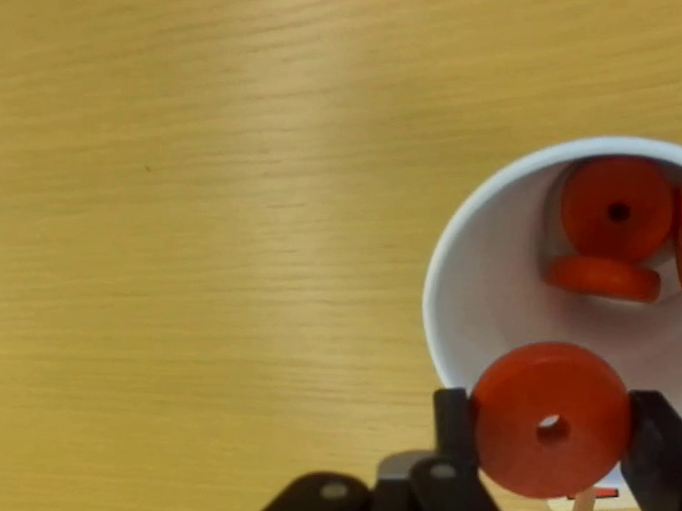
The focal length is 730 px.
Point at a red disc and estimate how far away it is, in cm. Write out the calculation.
Location: (585, 275)
Edge pixels: (548, 269), (660, 285)
Size in the image = sqrt((660 - 548)^2 + (285 - 269)^2) = 113 px
Actual size: about 3.6 cm
Depth = focal length * actual size / size in the image = 730 * 3.6 / 113 = 23.3 cm
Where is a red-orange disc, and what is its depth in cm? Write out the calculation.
Location: (549, 391)
Edge pixels: (546, 342), (557, 496)
Size in the image = sqrt((557 - 546)^2 + (496 - 342)^2) = 154 px
Actual size: about 3.7 cm
Depth = focal length * actual size / size in the image = 730 * 3.7 / 154 = 17.5 cm
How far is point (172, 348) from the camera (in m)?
0.360
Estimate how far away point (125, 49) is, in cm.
30.4
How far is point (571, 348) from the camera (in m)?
0.164
